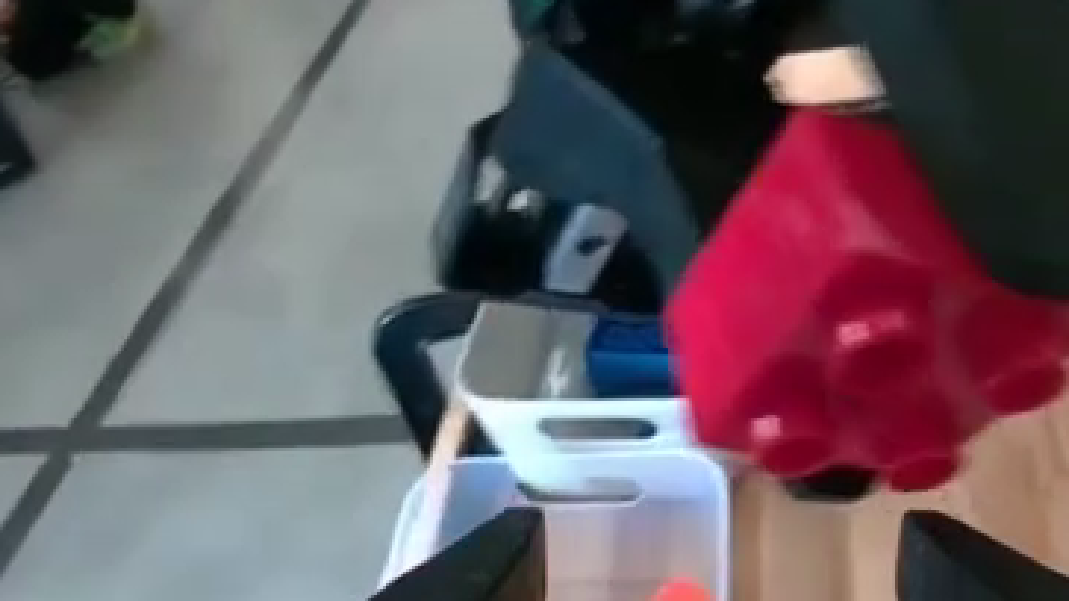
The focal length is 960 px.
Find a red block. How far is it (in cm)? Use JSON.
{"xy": [858, 349], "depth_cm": 8.8}
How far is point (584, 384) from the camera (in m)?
0.548
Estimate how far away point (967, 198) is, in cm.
8.8
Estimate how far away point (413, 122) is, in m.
2.785
